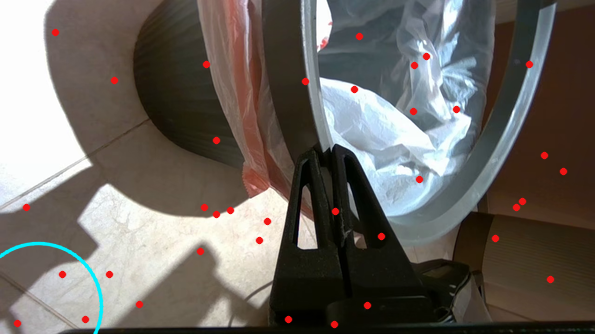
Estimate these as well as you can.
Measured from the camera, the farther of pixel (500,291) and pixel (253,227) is pixel (500,291).
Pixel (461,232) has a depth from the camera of 119.6 centimeters.
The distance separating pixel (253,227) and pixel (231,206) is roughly 5.7 centimeters.
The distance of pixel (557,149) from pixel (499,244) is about 38.0 centimeters.
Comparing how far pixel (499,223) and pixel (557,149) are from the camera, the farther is pixel (499,223).
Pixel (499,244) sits 108.7 centimeters from the camera.
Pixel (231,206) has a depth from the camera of 44.0 centimeters.
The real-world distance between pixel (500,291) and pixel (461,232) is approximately 24.0 centimeters.
